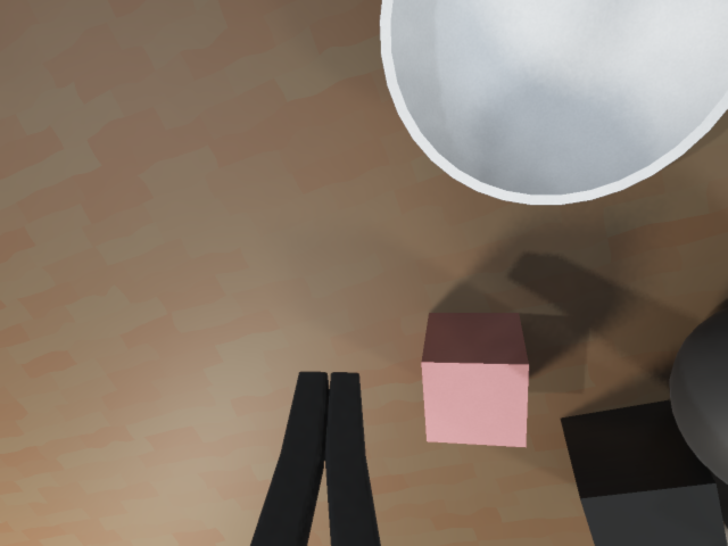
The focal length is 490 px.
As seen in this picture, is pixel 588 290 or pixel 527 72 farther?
pixel 588 290

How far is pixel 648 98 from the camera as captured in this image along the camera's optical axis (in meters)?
0.15

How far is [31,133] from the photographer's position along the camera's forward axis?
0.665ft

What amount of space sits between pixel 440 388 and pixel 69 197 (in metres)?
0.18

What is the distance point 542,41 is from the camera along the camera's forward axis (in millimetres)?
150

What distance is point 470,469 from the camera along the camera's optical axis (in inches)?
9.13

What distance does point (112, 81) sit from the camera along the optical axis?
0.612 feet

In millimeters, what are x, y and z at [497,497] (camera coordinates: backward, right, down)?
(-236, 65, 109)

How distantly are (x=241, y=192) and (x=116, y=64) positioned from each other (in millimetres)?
65

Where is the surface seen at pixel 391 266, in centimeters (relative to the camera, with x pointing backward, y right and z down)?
(-19.6, 1.1, -0.3)

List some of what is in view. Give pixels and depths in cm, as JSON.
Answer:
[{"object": "cube", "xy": [476, 379], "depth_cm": 16.8}, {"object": "block", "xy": [642, 479], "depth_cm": 17.0}, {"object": "bowl", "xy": [555, 89], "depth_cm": 15.5}]

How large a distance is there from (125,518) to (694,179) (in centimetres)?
34.6

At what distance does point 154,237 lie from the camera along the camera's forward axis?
0.696ft

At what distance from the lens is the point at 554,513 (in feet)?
0.77

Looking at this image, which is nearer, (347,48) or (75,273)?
(347,48)

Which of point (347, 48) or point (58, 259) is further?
point (58, 259)

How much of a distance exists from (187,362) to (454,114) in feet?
0.56

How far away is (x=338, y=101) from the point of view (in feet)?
0.57
